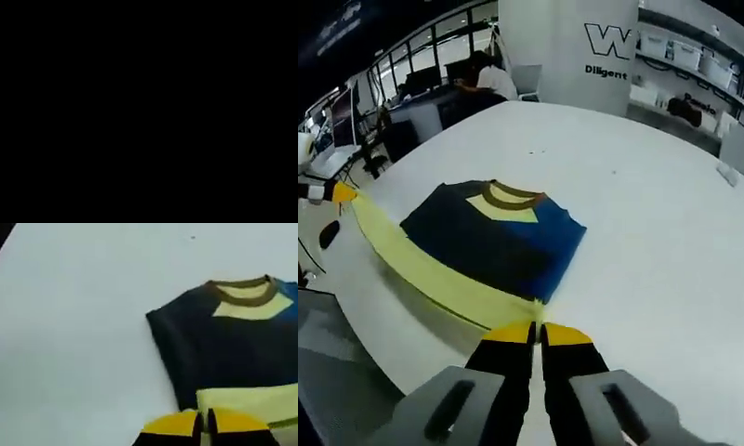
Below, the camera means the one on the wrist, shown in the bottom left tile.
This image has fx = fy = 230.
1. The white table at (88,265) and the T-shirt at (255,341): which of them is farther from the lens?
My answer is the white table.
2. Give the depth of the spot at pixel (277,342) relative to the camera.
Its depth is about 29.9 centimeters.
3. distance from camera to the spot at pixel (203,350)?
29.4 centimeters or so.
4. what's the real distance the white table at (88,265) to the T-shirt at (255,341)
32.5 centimeters
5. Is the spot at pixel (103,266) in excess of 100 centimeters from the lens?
No
